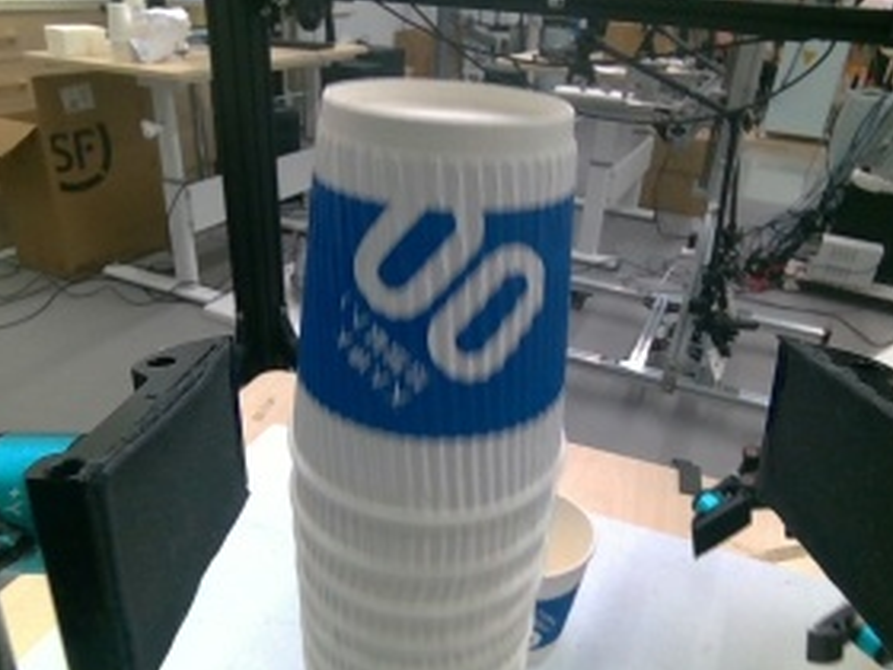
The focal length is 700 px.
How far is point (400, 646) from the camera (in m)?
0.190
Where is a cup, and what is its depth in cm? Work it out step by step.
Position in the image: (569, 550)
Edges: (550, 646), (577, 508)
Size in the image = √((577 − 550)² + (646 − 508)²) = 141 px
Physical size ≈ 8.8 cm
Depth = focal length × physical size / size in the image = 700 × 8.8 / 141 = 43.7 cm
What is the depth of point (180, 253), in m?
2.244
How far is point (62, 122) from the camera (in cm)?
217.5
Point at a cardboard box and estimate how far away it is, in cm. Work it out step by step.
Position in the image: (71, 151)
Edges: (37, 77), (104, 264)
Size in the image = √((104 − 37)² + (264 − 77)²) = 199 px
Physical size ≈ 62.5 cm
Depth = focal length × physical size / size in the image = 700 × 62.5 / 199 = 219.8 cm
